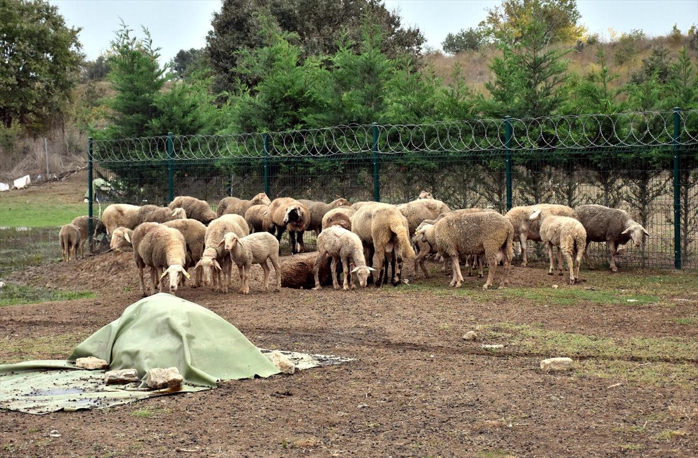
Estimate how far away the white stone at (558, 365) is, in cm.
893.0
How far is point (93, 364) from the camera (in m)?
9.359
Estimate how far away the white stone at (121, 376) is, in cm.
862.5
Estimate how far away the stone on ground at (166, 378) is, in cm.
829.7
